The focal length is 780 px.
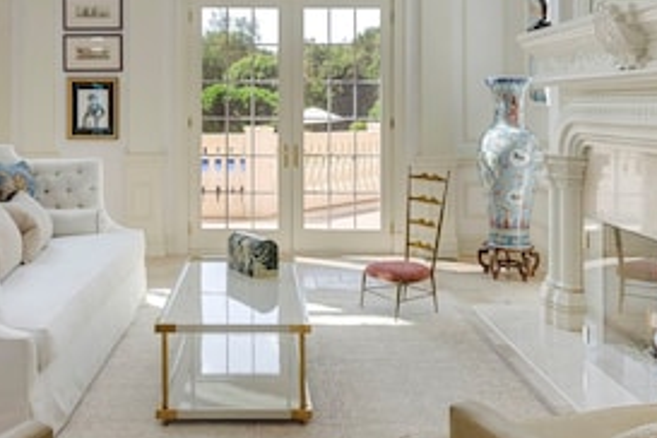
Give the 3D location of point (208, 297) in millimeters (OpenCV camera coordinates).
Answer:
(-568, 352, 3694)

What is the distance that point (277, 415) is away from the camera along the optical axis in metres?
3.33

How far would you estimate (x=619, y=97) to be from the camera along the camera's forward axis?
3.83 metres

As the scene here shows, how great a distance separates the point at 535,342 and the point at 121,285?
7.29 feet

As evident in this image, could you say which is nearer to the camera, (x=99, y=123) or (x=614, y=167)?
(x=614, y=167)

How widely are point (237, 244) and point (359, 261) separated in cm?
242

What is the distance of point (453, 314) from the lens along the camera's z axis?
196 inches

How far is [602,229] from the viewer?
4.31 meters

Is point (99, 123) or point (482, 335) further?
point (99, 123)

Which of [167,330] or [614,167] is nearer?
[167,330]

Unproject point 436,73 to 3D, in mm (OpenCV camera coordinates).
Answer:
(892, -1225, 6491)

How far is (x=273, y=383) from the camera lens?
11.9ft

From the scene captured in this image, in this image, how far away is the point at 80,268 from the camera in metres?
3.98

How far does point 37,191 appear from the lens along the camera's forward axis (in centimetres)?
503

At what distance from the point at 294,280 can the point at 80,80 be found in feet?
10.7

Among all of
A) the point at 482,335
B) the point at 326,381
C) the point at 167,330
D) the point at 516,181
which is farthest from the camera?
the point at 516,181

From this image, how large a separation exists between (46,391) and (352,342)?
5.80ft

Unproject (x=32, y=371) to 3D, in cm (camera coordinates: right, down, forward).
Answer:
(-110, 56, 293)

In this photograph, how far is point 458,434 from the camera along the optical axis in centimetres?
176

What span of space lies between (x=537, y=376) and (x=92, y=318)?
81.7 inches

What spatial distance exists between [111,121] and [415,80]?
2.57 meters

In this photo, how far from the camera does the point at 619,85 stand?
3698mm

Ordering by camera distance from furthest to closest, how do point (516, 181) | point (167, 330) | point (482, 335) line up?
point (516, 181), point (482, 335), point (167, 330)
